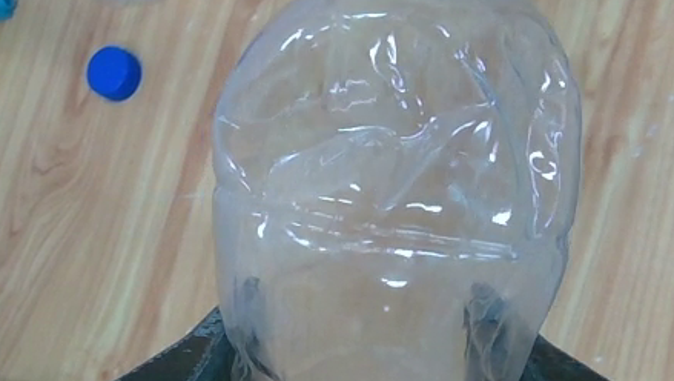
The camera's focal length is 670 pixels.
| depth gap the spot at (x=204, y=9) vs the spot at (x=498, y=209) | 300 mm |
| depth gap the spot at (x=570, y=332) vs the spot at (x=551, y=380) | 193 mm |
| depth gap the spot at (x=208, y=195) vs the spot at (x=657, y=367) | 95 mm |
| the spot at (x=630, y=166) depth | 286 mm |
| line length the spot at (x=551, y=380) to the spot at (x=657, y=367) | 212 mm |
